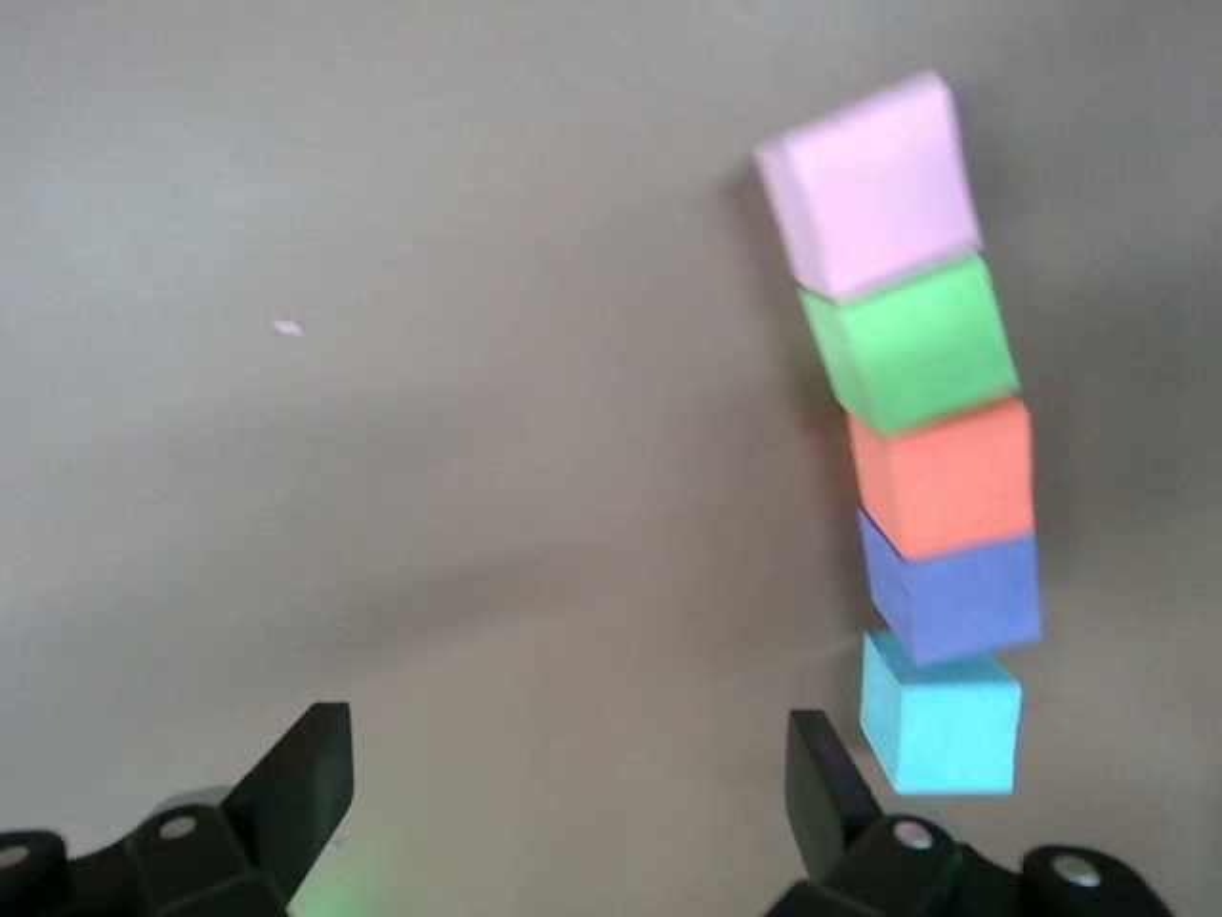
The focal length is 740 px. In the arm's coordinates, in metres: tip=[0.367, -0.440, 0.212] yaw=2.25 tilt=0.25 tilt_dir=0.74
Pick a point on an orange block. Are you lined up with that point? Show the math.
Orange block: pixel (944, 486)
Spot straight below the gripper: (587, 444)
Gap right in the picture ≈ 0.157 m
Gap up in the picture ≈ -0.006 m
Picture right, in the arm's axes = (cos(yaw), sin(yaw)) = (cos(2.25), sin(2.25)) = (-0.628, 0.778)
Picture up, in the arm's axes = (-sin(yaw), cos(yaw)) = (-0.778, -0.628)
Move = gap right × picture right + gap up × picture up = 0.157 × (-0.628, 0.778) + (-0.006) × (-0.778, -0.628) = (-0.094, 0.126) m
Target = tip + move = (0.367, -0.440) + (-0.094, 0.126) = (0.273, -0.314) m
Length of the move = √((-0.094)² + 0.126²) = 0.157 m
Lined up (within 0.02 m)? 0.157 ≥ 0.02, so no
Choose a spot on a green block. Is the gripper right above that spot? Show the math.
Green block: pixel (913, 352)
Spot straight below the gripper: (587, 444)
Gap right in the picture ≈ 0.134 m
Gap up in the picture ≈ 0.055 m
Picture right, in the arm's axes = (cos(yaw), sin(yaw)) = (cos(2.25), sin(2.25)) = (-0.628, 0.778)
Picture up, in the arm's axes = (-sin(yaw), cos(yaw)) = (-0.778, -0.628)
Move = gap right × picture right + gap up × picture up = 0.134 × (-0.628, 0.778) + 0.055 × (-0.778, -0.628) = (-0.127, 0.070) m
Target = tip + move = (0.367, -0.440) + (-0.127, 0.070) = (0.240, -0.370) m
Length of the move = √((-0.127)² + 0.070²) = 0.145 m
Lined up (within 0.02 m)? 0.145 ≥ 0.02, so no
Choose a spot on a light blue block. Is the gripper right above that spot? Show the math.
Light blue block: pixel (940, 725)
Spot straight below the gripper: (587, 444)
Gap right in the picture ≈ 0.171 m
Gap up in the picture ≈ -0.133 m
Picture right, in the arm's axes = (cos(yaw), sin(yaw)) = (cos(2.25), sin(2.25)) = (-0.628, 0.778)
Picture up, in the arm's axes = (-sin(yaw), cos(yaw)) = (-0.778, -0.628)
Move = gap right × picture right + gap up × picture up = 0.171 × (-0.628, 0.778) + (-0.133) × (-0.778, -0.628) = (-0.004, 0.217) m
Target = tip + move = (0.367, -0.440) + (-0.004, 0.217) = (0.363, -0.223) m
Length of the move = √((-0.004)² + 0.217²) = 0.217 m
Lined up (within 0.02 m)? 0.217 ≥ 0.02, so no
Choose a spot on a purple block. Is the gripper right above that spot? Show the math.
Purple block: pixel (867, 182)
Spot straight below the gripper: (587, 444)
Gap right in the picture ≈ 0.111 m
Gap up in the picture ≈ 0.120 m
Picture right, in the arm's axes = (cos(yaw), sin(yaw)) = (cos(2.25), sin(2.25)) = (-0.628, 0.778)
Picture up, in the arm's axes = (-sin(yaw), cos(yaw)) = (-0.778, -0.628)
Move = gap right × picture right + gap up × picture up = 0.111 × (-0.628, 0.778) + 0.120 × (-0.778, -0.628) = (-0.163, 0.011) m
Target = tip + move = (0.367, -0.440) + (-0.163, 0.011) = (0.204, -0.429) m
Length of the move = √((-0.163)² + 0.011²) = 0.163 m
Lined up (within 0.02 m)? 0.163 ≥ 0.02, so no
